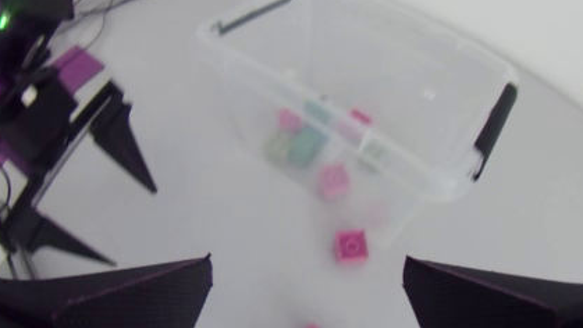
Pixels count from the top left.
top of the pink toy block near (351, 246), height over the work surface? 2.2 cm
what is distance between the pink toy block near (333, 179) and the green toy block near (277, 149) 8.3 cm
